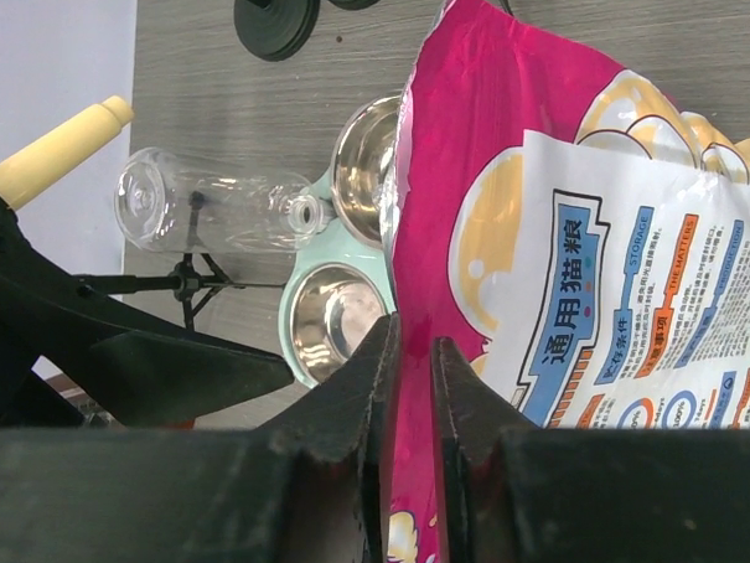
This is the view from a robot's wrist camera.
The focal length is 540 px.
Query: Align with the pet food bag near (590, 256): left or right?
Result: right
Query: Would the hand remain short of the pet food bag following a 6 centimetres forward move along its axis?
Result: no
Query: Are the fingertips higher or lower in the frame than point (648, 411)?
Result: higher
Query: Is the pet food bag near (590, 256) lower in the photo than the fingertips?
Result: no
